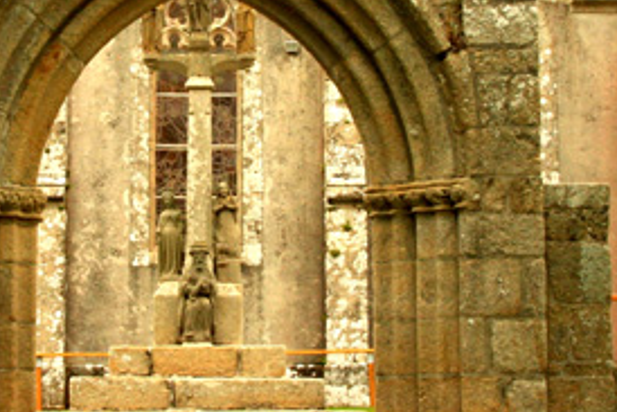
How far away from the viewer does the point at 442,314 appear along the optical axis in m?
10.0

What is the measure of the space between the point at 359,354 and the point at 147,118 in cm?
413

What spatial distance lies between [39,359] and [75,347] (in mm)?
1342

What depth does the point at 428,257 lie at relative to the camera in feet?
33.0

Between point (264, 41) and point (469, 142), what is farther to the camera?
point (264, 41)

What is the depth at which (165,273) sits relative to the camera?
16.0m

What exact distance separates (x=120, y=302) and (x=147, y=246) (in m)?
0.79

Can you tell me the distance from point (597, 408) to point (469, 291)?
3.62 feet

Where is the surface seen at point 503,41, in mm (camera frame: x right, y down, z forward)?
(1229, -1042, 9988)

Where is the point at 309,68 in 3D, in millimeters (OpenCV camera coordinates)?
(16, -1780, 20296)

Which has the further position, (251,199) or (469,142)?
(251,199)

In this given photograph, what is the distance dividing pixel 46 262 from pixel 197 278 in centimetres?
464

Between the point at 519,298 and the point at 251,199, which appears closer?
the point at 519,298

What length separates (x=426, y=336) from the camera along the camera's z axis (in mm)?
10034

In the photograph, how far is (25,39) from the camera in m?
9.95

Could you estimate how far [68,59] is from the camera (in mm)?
10208

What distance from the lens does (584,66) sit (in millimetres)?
20159

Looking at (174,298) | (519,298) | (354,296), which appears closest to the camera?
(519,298)

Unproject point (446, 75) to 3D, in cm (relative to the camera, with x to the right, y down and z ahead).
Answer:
(88, -83, 1002)

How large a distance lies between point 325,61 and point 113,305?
9880 mm

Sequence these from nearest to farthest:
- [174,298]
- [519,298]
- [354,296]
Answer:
[519,298]
[174,298]
[354,296]

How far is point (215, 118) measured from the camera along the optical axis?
20.6 meters

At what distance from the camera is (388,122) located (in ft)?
33.7
